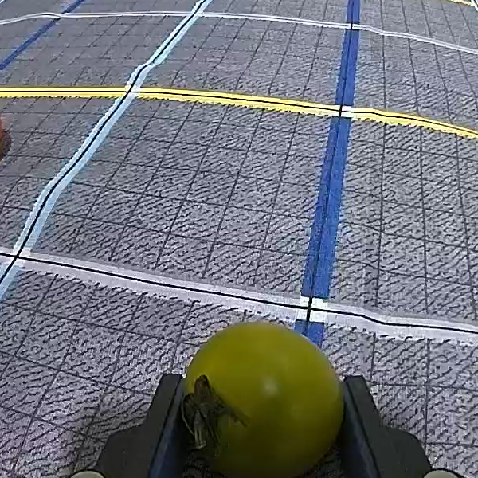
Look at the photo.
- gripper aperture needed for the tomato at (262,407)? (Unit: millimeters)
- 33 mm
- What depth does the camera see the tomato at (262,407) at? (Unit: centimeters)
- 9.5 cm
